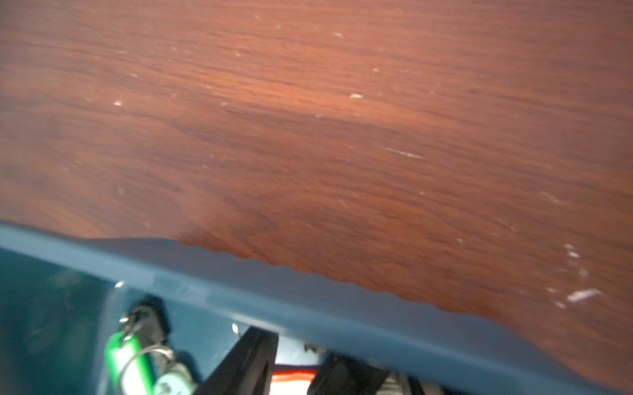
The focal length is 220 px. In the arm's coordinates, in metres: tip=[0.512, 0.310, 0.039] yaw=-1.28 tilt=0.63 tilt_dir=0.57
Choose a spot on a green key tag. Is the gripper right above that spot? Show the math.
Green key tag: pixel (119, 351)
Going straight down, the gripper lands at: (332, 313)
Gap right in the picture ~ -0.112 m
Gap up in the picture ~ -0.023 m
Picture right, in the arm's axes = (cos(yaw), sin(yaw)) = (cos(-1.28), sin(-1.28)) = (0.287, -0.958)
Picture up, in the arm's axes = (-sin(yaw), cos(yaw)) = (0.958, 0.287)
Move = gap right * picture right + gap up * picture up = -0.112 * (0.287, -0.958) + (-0.023) * (0.958, 0.287) = (-0.054, 0.101) m
Target = tip + move = (0.512, 0.310) + (-0.054, 0.101) = (0.458, 0.411) m
Distance to move = sqrt((-0.054)**2 + 0.101**2) = 0.115 m
Lined up (within 0.02 m)? 0.115 >= 0.02, so no
